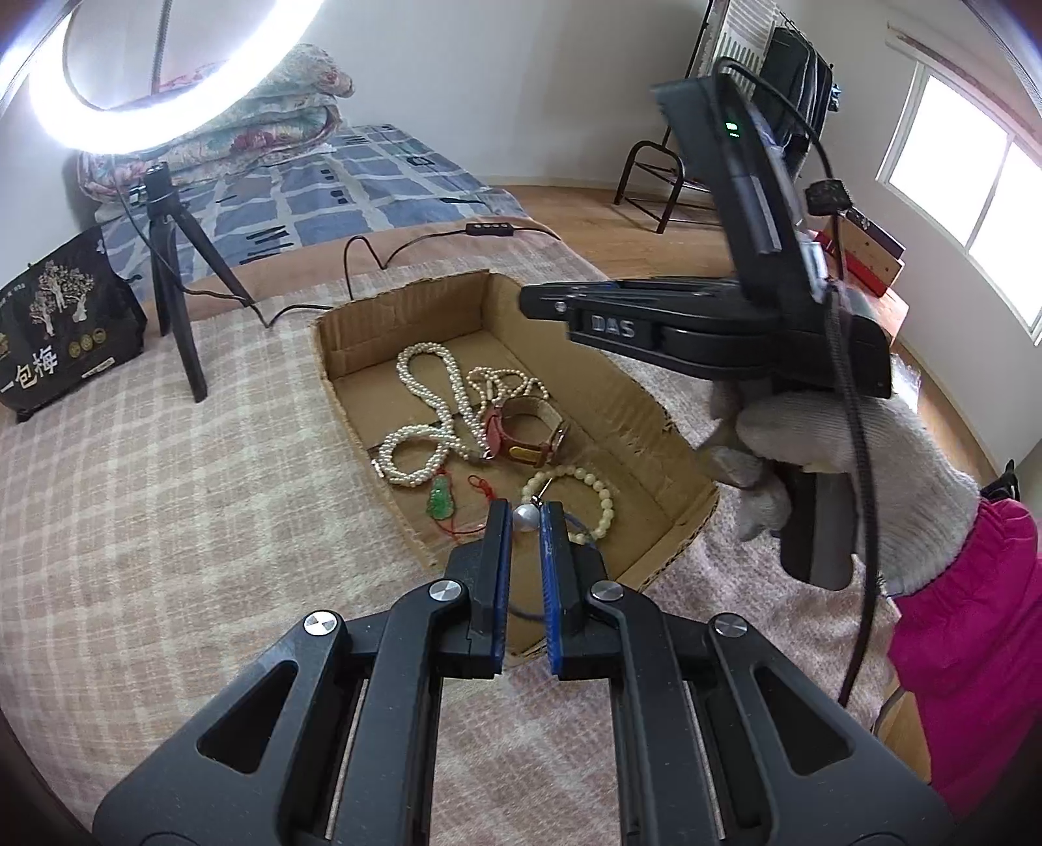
### The red-strapped wristwatch width, in m?
My estimate is 0.052 meters.

### Of the cardboard box at 624,436 and the green jade pendant, which has the smaller depth?
That's the green jade pendant.

### Find the real distance, not the image one, between the red-strapped wristwatch at 533,407 and the cardboard box at 624,436. Use m.
About 0.072 meters apart.

### Camera-to-red-strapped wristwatch range, in m?
Around 0.306 meters.

